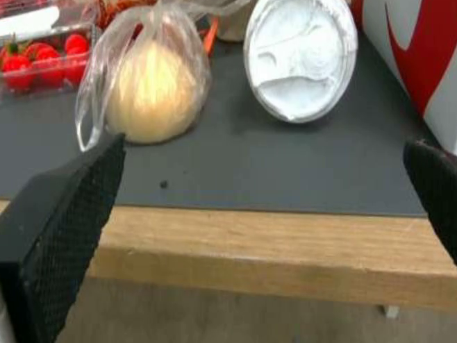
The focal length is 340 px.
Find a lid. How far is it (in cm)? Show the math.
Location: (301, 37)
Edges: (247, 30), (353, 65)
Apparent span = sqrt((353 - 247)^2 + (65 - 30)^2) = 112 px
Actual span ≈ 8.5 cm
Depth = focal length * actual span / apparent span = 340 * 8.5 / 112 = 25.8 cm
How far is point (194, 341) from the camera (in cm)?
100.0
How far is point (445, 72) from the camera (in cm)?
23.6
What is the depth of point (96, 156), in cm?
9.8
